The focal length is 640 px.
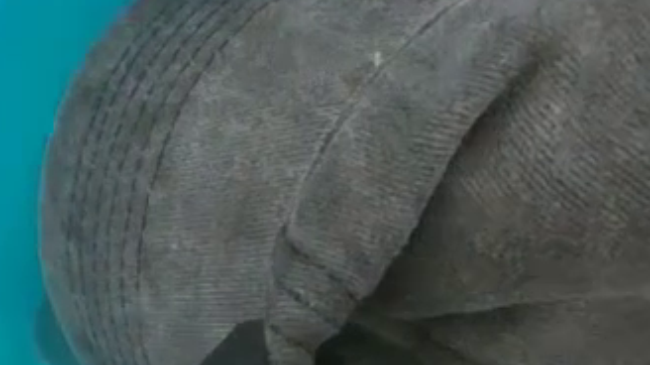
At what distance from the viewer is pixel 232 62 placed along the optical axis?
0.114 m

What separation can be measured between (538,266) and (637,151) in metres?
0.020

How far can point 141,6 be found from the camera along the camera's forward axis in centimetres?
12.5

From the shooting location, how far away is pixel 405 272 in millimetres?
98

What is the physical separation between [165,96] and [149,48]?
1.1 centimetres

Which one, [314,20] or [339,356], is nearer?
[339,356]

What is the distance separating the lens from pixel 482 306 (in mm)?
99

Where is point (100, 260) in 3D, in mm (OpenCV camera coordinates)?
(-43, 15, 117)

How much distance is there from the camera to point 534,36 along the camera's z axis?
3.77 inches

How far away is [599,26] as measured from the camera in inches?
3.81

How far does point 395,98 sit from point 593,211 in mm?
32

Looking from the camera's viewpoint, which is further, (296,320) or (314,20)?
(314,20)

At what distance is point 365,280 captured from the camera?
91 millimetres

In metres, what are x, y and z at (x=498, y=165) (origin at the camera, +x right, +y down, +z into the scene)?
(0.024, -0.002, 0.096)

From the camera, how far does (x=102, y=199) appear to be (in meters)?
0.116

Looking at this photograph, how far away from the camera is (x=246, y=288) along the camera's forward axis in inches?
4.08

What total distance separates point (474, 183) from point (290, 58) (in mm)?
37

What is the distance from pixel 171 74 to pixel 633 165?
7.5 centimetres

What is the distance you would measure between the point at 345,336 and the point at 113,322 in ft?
0.157

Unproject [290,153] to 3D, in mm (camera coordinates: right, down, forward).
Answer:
(-6, -5, 105)
